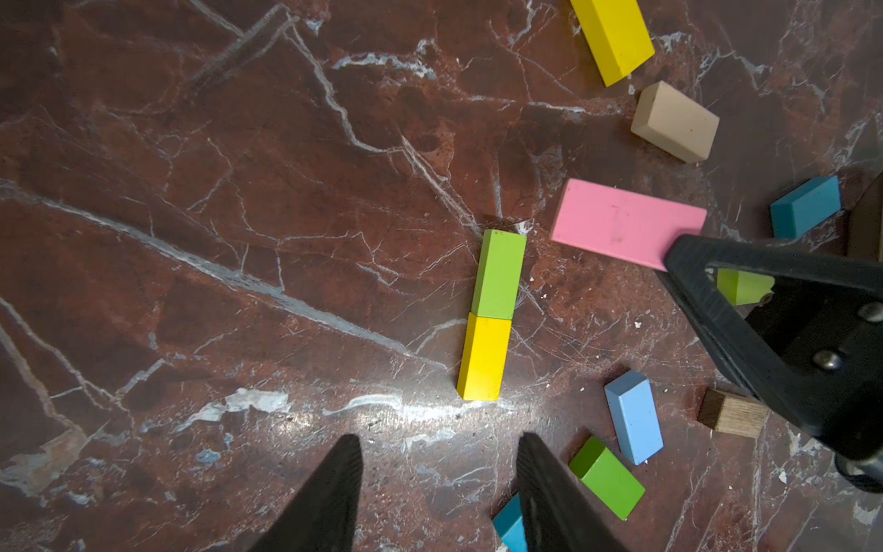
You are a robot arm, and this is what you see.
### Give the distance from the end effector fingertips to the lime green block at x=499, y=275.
The lime green block at x=499, y=275 is 112 mm away.

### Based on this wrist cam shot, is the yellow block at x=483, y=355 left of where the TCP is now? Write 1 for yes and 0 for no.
0

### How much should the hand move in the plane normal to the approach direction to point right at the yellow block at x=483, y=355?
It's 27 mm right and 40 mm down in the gripper's frame.

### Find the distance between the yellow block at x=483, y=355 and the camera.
Around 191 mm.

